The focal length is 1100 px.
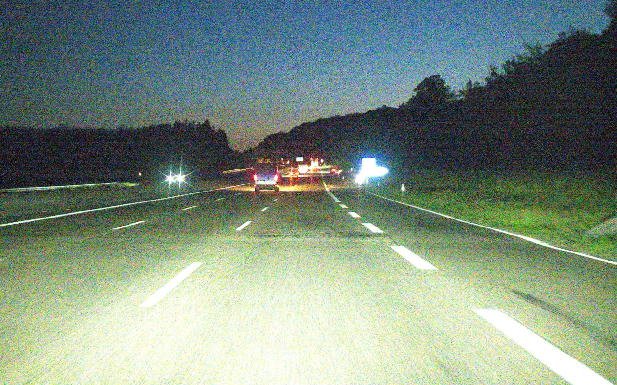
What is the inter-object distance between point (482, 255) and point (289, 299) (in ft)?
28.4

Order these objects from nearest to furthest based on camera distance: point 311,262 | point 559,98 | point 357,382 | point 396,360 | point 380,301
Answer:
point 357,382 → point 396,360 → point 380,301 → point 311,262 → point 559,98

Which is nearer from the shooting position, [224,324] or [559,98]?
[224,324]

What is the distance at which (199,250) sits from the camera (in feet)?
75.4

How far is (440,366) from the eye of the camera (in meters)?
9.17

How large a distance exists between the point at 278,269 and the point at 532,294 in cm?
511

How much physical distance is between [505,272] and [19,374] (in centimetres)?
1075

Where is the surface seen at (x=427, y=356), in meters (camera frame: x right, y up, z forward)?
(1.06, -1.46, 9.63)

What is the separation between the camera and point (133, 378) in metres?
8.58

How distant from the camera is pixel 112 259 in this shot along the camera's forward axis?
20.2 metres

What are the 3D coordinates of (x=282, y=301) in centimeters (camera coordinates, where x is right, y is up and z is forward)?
(-30, -141, 1381)

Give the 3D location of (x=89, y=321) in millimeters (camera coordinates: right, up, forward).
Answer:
(-2336, -1422, 11853)

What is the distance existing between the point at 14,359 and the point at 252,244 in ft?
50.3

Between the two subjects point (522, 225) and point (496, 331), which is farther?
point (522, 225)

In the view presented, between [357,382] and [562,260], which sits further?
[562,260]

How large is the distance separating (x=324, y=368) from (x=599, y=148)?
40.4 metres

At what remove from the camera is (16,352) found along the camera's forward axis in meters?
9.85

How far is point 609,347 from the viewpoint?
1013cm

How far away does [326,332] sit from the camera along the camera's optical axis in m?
11.1

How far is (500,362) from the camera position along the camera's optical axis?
9.33 m

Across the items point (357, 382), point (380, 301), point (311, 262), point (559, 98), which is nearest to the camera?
point (357, 382)

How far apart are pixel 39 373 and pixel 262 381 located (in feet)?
5.87

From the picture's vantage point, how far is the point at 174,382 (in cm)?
840
